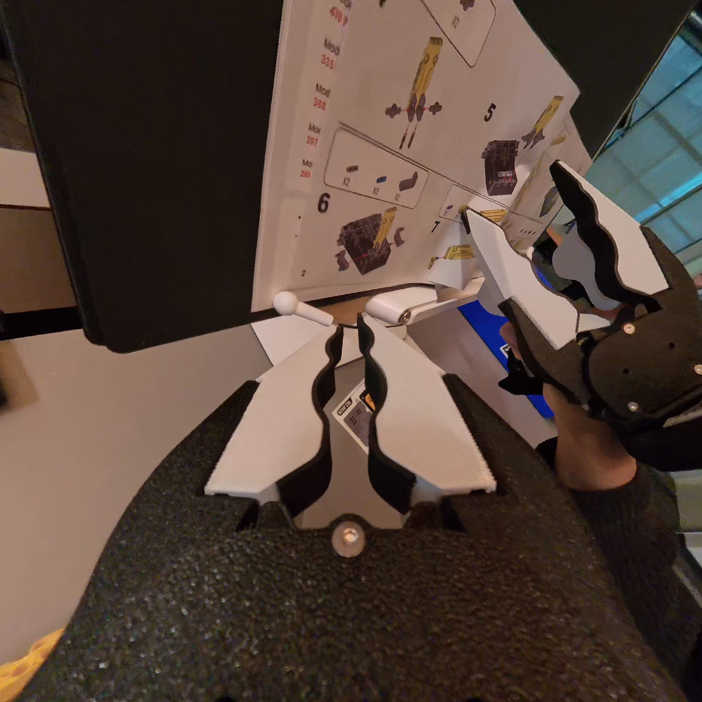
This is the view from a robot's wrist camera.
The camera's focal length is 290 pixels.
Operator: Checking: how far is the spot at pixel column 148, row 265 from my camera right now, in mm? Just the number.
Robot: 84
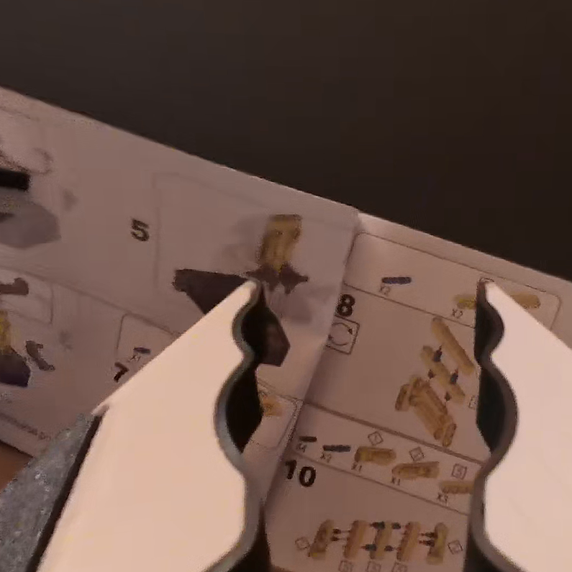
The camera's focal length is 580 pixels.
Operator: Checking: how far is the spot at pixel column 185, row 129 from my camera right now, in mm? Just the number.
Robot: 221
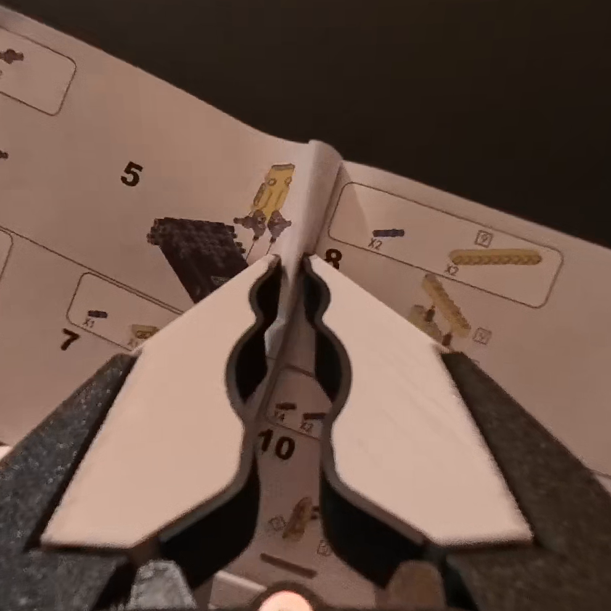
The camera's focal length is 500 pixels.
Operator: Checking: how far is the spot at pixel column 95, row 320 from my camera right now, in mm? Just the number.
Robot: 157
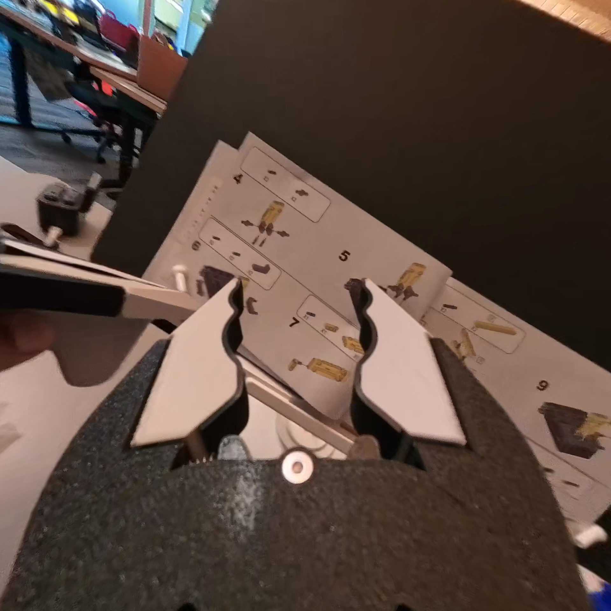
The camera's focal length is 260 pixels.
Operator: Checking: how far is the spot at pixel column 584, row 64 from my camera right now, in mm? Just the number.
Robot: 153
